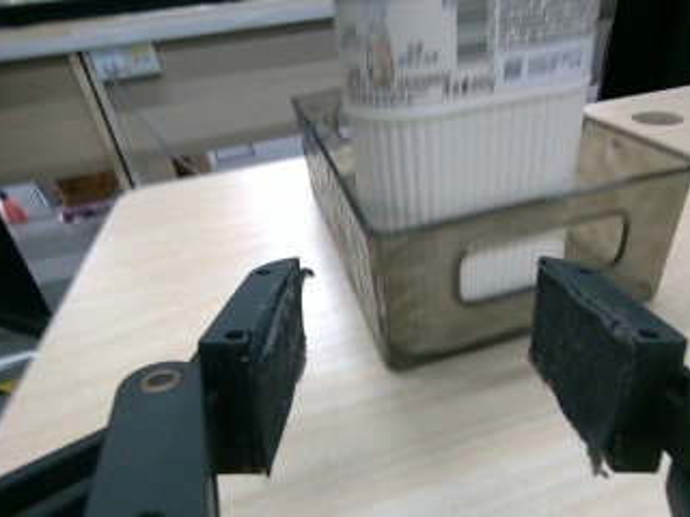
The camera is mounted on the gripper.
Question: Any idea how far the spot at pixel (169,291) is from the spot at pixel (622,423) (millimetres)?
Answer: 284

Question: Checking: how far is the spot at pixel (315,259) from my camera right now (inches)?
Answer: 12.6

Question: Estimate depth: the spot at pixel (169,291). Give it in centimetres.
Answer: 30.9

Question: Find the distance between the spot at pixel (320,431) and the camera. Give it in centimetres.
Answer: 19.9

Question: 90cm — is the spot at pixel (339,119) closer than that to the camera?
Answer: yes

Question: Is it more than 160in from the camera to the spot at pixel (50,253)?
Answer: no

